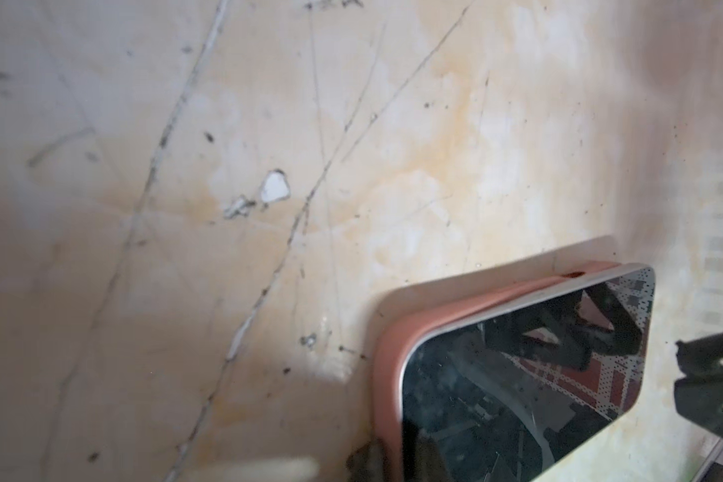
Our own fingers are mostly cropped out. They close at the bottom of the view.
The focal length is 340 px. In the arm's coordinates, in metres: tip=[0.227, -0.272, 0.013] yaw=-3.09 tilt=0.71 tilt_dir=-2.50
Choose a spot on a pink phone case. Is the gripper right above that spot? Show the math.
Pink phone case: pixel (386, 388)
Where the gripper would land: (395, 465)
Gap right in the image ≈ -0.002 m
Gap up in the image ≈ 0.020 m
Image right, in the arm's axes = (cos(yaw), sin(yaw)) = (cos(-3.09), sin(-3.09)) = (-0.999, -0.052)
Image up, in the arm's axes = (-sin(yaw), cos(yaw)) = (0.052, -0.999)
Move = gap right × image right + gap up × image up = -0.002 × (-0.999, -0.052) + 0.020 × (0.052, -0.999) = (0.003, -0.020) m
Target = tip + move = (0.227, -0.272) + (0.003, -0.020) = (0.230, -0.292) m
Length of the move = √(0.003² + (-0.020)²) = 0.02022 m
Lined up (within 0.02 m)? 0.02022 ≥ 0.02, so no
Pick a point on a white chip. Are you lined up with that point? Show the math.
White chip: pixel (274, 186)
Where the gripper would land: (395, 465)
Gap right in the image ≈ -0.028 m
Gap up in the image ≈ 0.070 m
Image right, in the arm's axes = (cos(yaw), sin(yaw)) = (cos(-3.09), sin(-3.09)) = (-0.999, -0.052)
Image up, in the arm's axes = (-sin(yaw), cos(yaw)) = (0.052, -0.999)
Move = gap right × image right + gap up × image up = -0.028 × (-0.999, -0.052) + 0.070 × (0.052, -0.999) = (0.032, -0.068) m
Target = tip + move = (0.227, -0.272) + (0.032, -0.068) = (0.259, -0.340) m
Length of the move = √(0.032² + (-0.068)²) = 0.075 m
Lined up (within 0.02 m)? 0.075 ≥ 0.02, so no
